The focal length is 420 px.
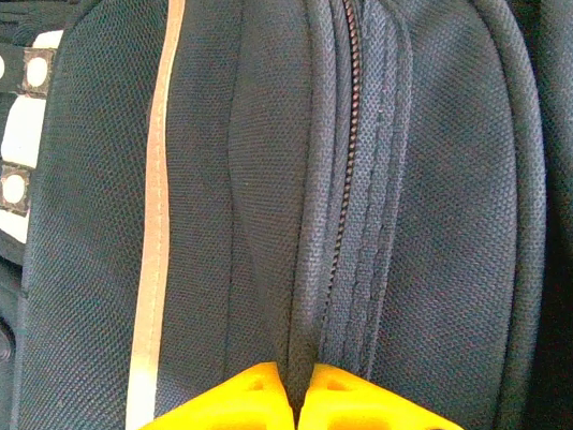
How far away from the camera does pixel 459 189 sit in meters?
0.089

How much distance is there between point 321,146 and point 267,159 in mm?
14

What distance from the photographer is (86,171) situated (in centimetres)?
12.3

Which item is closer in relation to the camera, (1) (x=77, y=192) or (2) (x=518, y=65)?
(2) (x=518, y=65)

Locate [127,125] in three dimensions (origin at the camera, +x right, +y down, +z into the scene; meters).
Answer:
(-0.045, -0.025, 0.120)

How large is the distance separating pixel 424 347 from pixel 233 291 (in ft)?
0.154

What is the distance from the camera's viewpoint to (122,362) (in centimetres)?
11.3

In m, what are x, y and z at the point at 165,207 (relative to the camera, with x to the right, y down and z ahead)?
(-0.033, -0.002, 0.114)

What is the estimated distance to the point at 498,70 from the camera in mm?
92

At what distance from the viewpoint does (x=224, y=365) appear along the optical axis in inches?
4.14

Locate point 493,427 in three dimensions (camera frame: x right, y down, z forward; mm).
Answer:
(44, 46, 87)

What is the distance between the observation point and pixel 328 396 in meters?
0.073

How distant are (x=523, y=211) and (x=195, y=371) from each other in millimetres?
87

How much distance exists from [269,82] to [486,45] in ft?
0.163

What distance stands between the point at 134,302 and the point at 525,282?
97 millimetres

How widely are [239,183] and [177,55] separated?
1.80 inches

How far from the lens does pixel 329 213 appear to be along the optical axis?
3.22 inches

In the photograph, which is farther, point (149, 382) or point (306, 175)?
point (149, 382)

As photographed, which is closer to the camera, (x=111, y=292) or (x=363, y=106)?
(x=363, y=106)

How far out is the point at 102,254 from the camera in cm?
11.9

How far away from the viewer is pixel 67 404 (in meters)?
0.114
